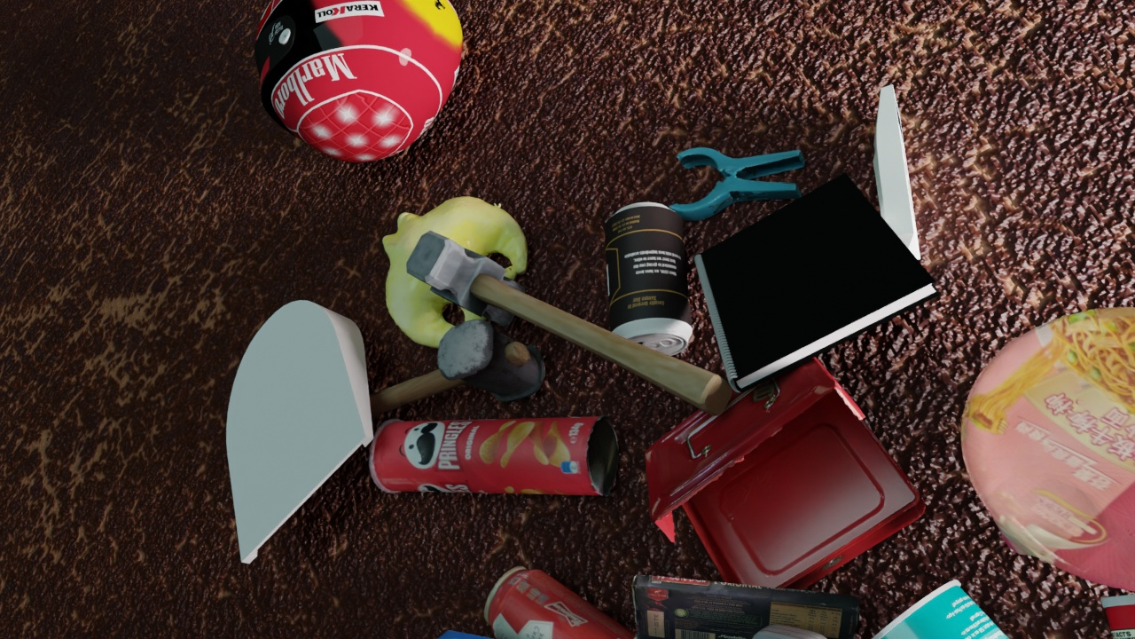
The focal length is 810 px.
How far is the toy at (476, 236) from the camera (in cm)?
85.6
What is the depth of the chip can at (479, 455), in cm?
74.5
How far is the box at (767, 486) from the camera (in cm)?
60.4
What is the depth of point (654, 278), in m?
0.693
